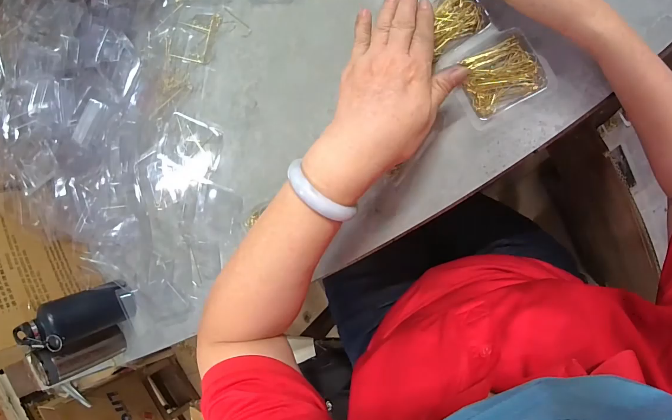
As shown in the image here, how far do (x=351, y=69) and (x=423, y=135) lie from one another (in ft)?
0.26

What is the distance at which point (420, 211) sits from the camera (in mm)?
343

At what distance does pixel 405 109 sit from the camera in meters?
0.26

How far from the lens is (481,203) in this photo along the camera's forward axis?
541 mm

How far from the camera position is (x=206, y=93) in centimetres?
41.1

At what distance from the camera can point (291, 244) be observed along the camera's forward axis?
0.27 m

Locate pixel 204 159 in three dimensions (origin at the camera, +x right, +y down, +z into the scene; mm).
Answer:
(-162, -62, 426)

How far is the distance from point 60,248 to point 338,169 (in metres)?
0.56

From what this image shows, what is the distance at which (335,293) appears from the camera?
21.60 inches

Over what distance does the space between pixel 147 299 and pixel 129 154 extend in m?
0.23

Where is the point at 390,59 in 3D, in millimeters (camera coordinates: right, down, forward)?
(45, -118, 268)

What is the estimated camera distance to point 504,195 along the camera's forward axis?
0.96 metres

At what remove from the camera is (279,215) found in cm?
27.5

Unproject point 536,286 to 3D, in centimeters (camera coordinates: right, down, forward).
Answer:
(18.6, 7.2, 29.4)

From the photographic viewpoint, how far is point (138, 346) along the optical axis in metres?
0.55
